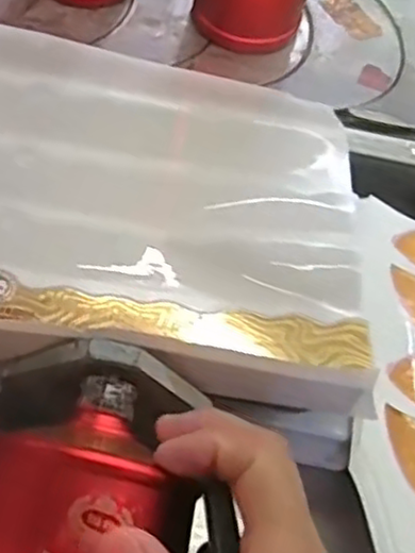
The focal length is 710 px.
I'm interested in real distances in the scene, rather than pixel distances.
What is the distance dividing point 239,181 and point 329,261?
76 millimetres

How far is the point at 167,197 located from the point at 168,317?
8.7 cm

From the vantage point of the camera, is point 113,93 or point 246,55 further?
point 246,55

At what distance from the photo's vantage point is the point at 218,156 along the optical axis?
1.522 ft

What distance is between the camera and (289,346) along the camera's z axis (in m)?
0.401

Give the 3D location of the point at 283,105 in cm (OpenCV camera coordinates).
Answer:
(5.5, -12.5, 51.4)

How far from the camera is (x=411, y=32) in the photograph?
1.973 feet

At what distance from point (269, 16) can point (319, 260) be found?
0.702 ft

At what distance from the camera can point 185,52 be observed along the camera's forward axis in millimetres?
554

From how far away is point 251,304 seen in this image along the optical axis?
42.8 centimetres

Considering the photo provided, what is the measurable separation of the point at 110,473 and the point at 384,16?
0.488 metres

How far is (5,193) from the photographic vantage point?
1.390ft

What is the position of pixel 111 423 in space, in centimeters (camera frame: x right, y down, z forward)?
(-4.1, 6.1, 30.7)

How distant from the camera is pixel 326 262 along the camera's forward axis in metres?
0.430

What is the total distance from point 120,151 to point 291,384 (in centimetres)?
19.7

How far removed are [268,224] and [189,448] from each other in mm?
199

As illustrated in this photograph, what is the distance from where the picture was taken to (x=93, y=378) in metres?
0.313

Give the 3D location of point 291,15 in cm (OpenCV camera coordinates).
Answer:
(6.7, -20.7, 55.0)

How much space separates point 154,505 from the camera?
0.276m
